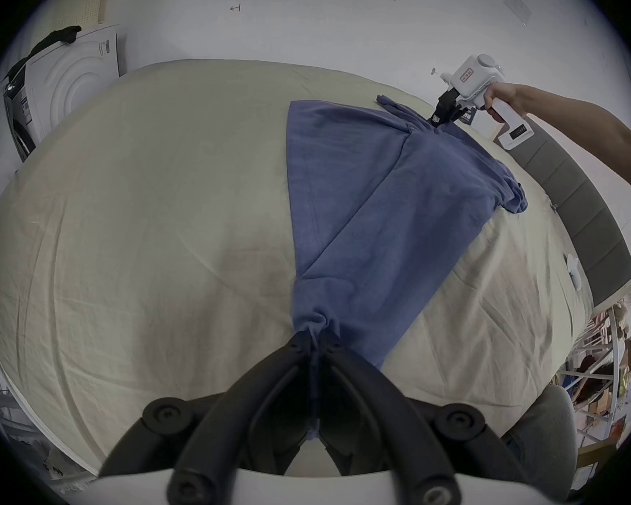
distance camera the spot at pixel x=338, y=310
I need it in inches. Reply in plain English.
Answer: I'd say 4.9 in.
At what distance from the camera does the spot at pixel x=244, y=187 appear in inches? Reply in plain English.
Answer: Roughly 6.4 in.
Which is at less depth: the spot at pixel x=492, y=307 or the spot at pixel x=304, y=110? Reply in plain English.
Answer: The spot at pixel x=492, y=307 is the nearer one.
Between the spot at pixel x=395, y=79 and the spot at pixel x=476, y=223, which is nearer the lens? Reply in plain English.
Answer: The spot at pixel x=476, y=223.
